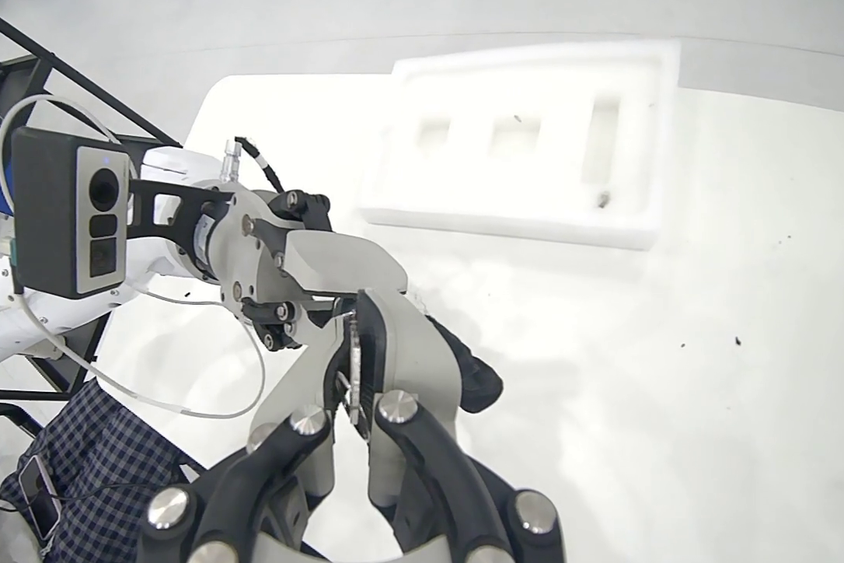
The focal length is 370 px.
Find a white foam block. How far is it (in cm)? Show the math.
Position in the image: (549, 141)
Edges: (389, 119), (668, 147)
Size in the image = √((668 - 389)² + (147 - 119)²) = 280 px
Actual size ≈ 29.8 cm
Distance from the camera = focal length × actual size / size in the image = 370 × 29.8 / 280 = 39.4 cm
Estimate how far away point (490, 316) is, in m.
0.397
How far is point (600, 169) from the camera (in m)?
0.353
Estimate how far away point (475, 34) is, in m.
1.167
